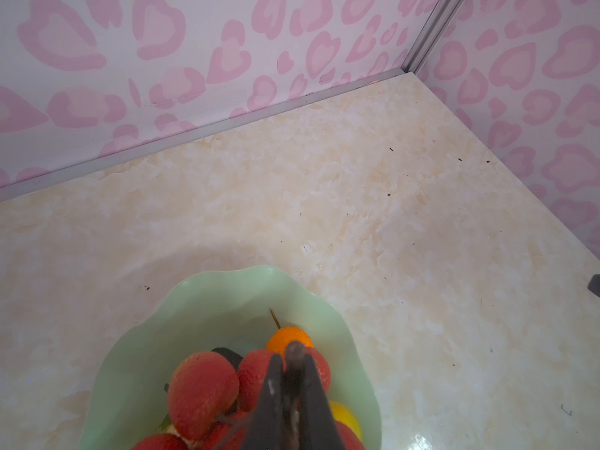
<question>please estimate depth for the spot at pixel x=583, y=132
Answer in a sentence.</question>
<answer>The spot at pixel x=583, y=132 sits 0.464 metres from the camera.</answer>
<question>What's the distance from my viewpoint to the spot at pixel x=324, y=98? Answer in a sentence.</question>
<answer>The spot at pixel x=324, y=98 sits 0.487 metres from the camera.</answer>
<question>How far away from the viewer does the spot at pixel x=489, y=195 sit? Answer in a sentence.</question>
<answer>Seen from the camera, the spot at pixel x=489, y=195 lies at a depth of 0.466 metres.</answer>
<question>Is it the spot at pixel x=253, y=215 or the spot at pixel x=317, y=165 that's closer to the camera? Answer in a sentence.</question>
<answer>From the camera's viewpoint, the closer of the spot at pixel x=253, y=215 and the spot at pixel x=317, y=165 is the spot at pixel x=253, y=215.</answer>
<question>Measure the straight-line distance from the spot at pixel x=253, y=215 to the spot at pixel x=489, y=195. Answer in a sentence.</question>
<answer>The segment joining the spot at pixel x=253, y=215 and the spot at pixel x=489, y=195 has a length of 0.426 metres.</answer>
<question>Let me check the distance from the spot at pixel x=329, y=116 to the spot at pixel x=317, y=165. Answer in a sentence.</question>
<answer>Going straight from the spot at pixel x=329, y=116 to the spot at pixel x=317, y=165 covers 0.114 metres.</answer>
